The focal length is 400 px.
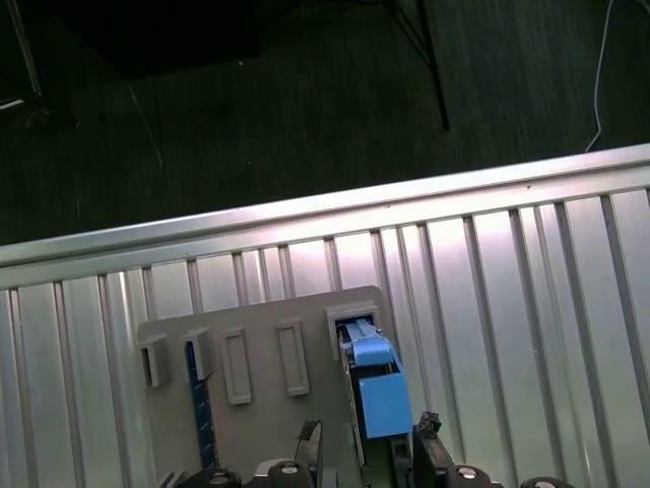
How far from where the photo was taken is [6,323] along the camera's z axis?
333 millimetres

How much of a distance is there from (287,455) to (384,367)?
186mm

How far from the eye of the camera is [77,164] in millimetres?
1144

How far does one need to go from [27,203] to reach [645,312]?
140.1 cm

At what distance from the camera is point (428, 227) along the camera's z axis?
0.340 meters

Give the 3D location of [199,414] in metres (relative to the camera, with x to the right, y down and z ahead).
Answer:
(-0.096, 0.127, 0.305)

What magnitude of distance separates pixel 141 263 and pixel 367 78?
98.7cm

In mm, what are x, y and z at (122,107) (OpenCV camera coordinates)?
(-583, -406, 1146)

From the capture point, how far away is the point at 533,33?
1134mm

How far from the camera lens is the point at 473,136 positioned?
1.109 metres

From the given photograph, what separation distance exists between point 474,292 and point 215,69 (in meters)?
1.080

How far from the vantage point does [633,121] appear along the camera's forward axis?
42.93 inches

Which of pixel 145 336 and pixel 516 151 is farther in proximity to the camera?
pixel 516 151

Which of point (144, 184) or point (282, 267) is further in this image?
point (144, 184)

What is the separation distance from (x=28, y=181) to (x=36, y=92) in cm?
25.0

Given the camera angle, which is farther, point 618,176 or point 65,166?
point 65,166

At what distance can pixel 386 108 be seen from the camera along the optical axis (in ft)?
3.719

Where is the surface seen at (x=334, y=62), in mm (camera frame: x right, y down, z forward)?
(27, -533, 1148)

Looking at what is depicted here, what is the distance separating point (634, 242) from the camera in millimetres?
338

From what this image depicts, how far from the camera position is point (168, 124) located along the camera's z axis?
1.145 m

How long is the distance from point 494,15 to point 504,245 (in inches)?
43.08
